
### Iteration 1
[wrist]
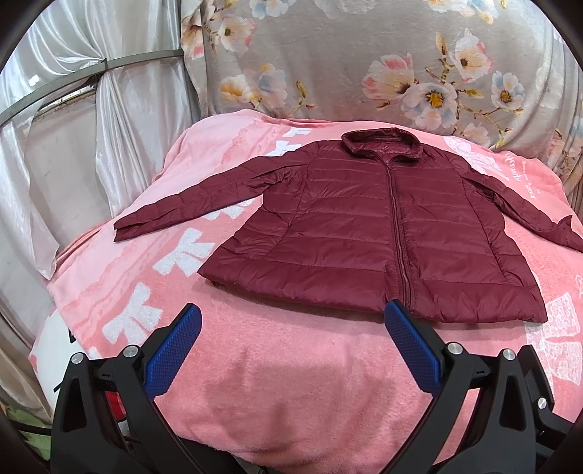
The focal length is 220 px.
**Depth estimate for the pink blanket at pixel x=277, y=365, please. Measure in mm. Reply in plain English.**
Measured from the camera, the pink blanket at pixel x=277, y=365 is 207 mm away.

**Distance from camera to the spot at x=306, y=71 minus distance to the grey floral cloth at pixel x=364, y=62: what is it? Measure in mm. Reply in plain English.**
Depth-wise, the spot at x=306, y=71 exceeds the grey floral cloth at pixel x=364, y=62 by 91 mm.

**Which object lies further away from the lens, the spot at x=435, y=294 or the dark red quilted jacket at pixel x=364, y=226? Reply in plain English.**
Of the pair the spot at x=435, y=294 and the dark red quilted jacket at pixel x=364, y=226, the one farther out is the dark red quilted jacket at pixel x=364, y=226.

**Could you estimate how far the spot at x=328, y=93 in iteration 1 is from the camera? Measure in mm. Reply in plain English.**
The range from the camera to the spot at x=328, y=93 in iteration 1 is 660 mm.


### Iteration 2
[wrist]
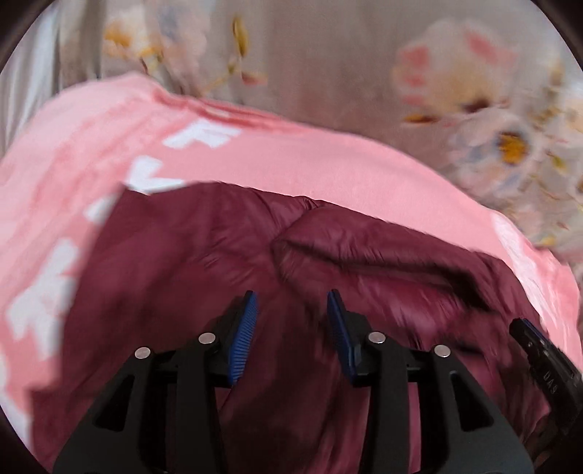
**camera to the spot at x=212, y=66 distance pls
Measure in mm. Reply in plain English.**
The depth of the spot at x=212, y=66 is 267 mm.


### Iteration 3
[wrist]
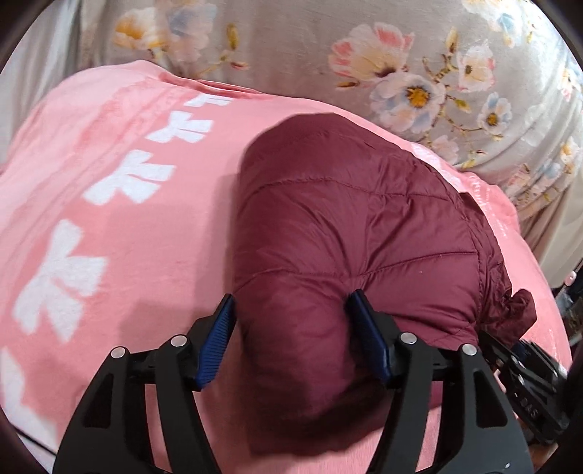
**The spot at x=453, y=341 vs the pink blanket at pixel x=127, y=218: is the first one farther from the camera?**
nope

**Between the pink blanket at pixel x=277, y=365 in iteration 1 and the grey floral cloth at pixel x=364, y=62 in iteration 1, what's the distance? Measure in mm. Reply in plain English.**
The distance of the pink blanket at pixel x=277, y=365 in iteration 1 from the grey floral cloth at pixel x=364, y=62 in iteration 1 is about 783 mm.


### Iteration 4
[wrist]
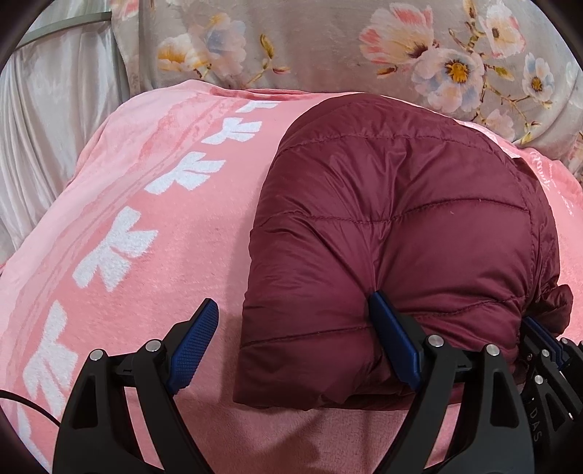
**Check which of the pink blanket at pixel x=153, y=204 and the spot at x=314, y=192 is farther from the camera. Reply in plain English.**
Between the pink blanket at pixel x=153, y=204 and the spot at x=314, y=192, the object deeper in the scene is the pink blanket at pixel x=153, y=204.

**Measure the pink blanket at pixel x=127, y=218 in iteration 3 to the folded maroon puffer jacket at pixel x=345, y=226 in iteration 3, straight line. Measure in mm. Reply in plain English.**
The distance of the pink blanket at pixel x=127, y=218 in iteration 3 from the folded maroon puffer jacket at pixel x=345, y=226 in iteration 3 is about 191 mm.

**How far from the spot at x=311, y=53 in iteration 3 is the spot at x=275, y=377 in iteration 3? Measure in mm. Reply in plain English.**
The distance separating the spot at x=275, y=377 in iteration 3 and the spot at x=311, y=53 in iteration 3 is roughly 542 mm.

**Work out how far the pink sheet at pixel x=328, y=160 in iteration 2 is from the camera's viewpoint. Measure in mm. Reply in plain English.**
Looking through the camera, the pink sheet at pixel x=328, y=160 in iteration 2 is about 268 mm away.

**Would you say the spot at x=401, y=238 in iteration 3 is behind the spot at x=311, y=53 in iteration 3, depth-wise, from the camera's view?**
nope

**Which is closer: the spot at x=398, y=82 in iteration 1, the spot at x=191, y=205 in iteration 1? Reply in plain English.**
Of the spot at x=398, y=82 in iteration 1 and the spot at x=191, y=205 in iteration 1, the lower depth value goes to the spot at x=191, y=205 in iteration 1.

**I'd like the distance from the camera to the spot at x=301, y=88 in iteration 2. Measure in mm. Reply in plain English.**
As far as I can tell, the spot at x=301, y=88 in iteration 2 is 278 mm from the camera.

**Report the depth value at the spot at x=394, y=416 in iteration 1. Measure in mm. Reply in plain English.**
As far as I can tell, the spot at x=394, y=416 in iteration 1 is 144 mm from the camera.

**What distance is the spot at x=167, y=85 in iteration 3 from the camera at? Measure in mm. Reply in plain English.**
The distance from the camera to the spot at x=167, y=85 in iteration 3 is 359 mm.

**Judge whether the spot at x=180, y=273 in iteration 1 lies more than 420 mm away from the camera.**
nope

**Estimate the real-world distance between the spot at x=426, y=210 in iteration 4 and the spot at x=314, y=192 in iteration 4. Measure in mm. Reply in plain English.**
The distance separating the spot at x=426, y=210 in iteration 4 and the spot at x=314, y=192 in iteration 4 is roughly 64 mm.

